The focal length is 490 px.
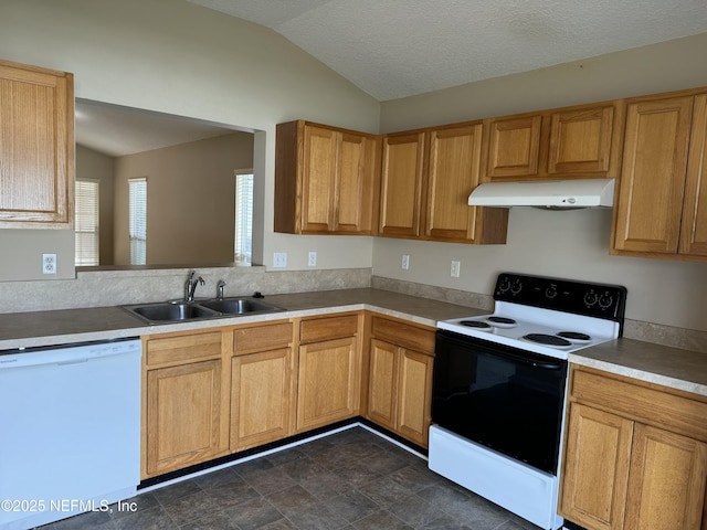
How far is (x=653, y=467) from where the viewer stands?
2.05 meters

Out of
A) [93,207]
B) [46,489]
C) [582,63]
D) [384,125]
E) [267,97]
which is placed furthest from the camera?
[93,207]

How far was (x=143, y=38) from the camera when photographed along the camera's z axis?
9.32ft

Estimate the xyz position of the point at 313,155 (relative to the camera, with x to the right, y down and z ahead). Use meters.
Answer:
(-0.27, -0.75, 3.33)

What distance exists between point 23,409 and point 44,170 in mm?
1070

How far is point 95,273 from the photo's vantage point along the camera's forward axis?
109 inches

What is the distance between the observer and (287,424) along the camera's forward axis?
10.1 feet

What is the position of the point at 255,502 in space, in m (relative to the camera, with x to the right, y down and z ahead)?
(-0.51, 1.23, 2.54)

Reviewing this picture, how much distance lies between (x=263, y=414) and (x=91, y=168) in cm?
736

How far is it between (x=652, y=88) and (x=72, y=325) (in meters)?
3.14

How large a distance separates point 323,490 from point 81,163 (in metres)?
7.86

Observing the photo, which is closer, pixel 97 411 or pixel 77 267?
pixel 97 411

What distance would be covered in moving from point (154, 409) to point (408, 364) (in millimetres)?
1500

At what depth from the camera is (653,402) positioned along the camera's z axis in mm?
2041

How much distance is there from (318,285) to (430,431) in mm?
1432

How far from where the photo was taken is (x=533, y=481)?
7.84ft

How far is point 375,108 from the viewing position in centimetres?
405

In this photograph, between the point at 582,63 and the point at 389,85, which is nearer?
the point at 582,63

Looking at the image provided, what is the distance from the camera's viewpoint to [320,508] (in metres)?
2.52

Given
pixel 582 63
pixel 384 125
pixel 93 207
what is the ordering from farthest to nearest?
pixel 93 207 > pixel 384 125 > pixel 582 63

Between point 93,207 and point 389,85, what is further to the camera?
point 93,207

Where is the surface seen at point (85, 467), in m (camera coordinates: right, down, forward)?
(-1.26, 0.95, 2.29)

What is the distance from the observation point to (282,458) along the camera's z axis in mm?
3006
